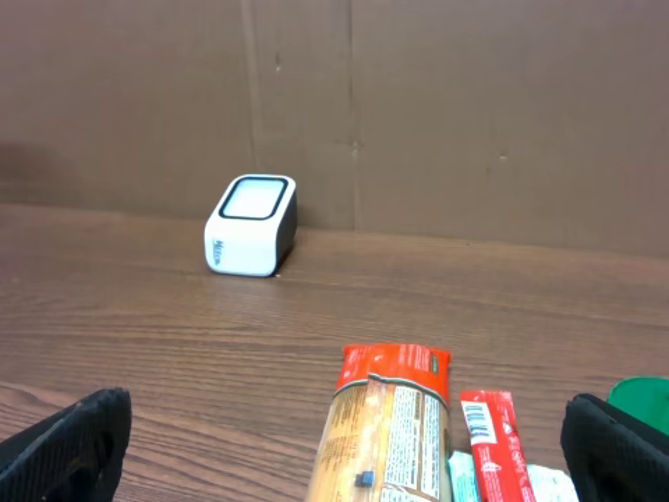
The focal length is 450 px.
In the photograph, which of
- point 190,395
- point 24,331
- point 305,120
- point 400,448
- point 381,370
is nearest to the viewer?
point 400,448

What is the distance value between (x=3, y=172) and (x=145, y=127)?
13.26 inches

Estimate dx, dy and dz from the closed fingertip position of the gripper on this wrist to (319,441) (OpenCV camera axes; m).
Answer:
(-0.013, 0.097, 0.219)

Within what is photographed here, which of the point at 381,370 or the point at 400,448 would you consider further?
the point at 381,370

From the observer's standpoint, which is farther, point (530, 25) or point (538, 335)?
point (530, 25)

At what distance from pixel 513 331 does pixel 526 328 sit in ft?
0.04

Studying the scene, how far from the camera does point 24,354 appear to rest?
418 millimetres

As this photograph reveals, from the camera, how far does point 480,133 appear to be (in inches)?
21.80

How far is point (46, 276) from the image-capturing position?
556 millimetres

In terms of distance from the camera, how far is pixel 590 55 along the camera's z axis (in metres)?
0.49

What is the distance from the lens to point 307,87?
59.3 cm

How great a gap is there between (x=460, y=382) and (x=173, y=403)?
227mm

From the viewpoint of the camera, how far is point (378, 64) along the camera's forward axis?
55.6cm

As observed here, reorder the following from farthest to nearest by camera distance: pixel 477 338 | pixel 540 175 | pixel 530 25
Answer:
pixel 540 175 > pixel 530 25 > pixel 477 338

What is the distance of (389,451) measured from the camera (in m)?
0.26

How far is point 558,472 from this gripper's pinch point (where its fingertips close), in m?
0.21

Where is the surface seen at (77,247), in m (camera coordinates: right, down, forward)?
(-0.354, -0.005, 0.631)

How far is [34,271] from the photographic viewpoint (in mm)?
573

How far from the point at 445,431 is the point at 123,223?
1.965 feet

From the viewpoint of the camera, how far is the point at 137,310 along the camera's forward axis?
0.48m

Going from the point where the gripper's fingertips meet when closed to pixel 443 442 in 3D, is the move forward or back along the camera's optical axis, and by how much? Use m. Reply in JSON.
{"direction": "forward", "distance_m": 0.184}

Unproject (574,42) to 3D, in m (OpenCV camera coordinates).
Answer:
(0.265, -0.230, 0.485)

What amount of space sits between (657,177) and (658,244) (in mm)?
87

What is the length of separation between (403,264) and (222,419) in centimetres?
29.3

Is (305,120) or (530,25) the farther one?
(305,120)

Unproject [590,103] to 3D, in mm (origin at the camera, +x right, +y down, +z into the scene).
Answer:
(294, -169, 504)

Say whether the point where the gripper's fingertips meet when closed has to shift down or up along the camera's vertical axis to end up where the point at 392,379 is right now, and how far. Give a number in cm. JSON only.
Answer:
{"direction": "down", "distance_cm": 5.5}
